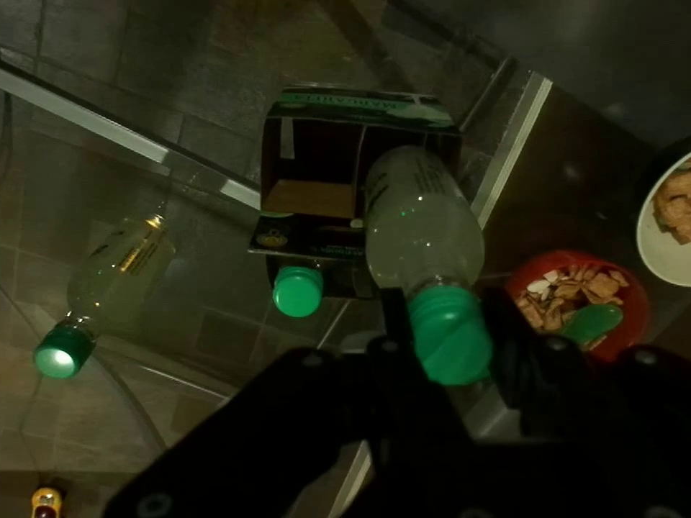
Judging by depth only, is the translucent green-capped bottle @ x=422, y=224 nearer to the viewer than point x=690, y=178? Yes
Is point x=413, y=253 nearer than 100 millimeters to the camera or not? No
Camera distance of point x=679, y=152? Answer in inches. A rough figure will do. 14 inches
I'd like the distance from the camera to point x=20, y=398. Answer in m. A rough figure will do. 0.57 meters
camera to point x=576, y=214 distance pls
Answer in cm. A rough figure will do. 45 centimeters
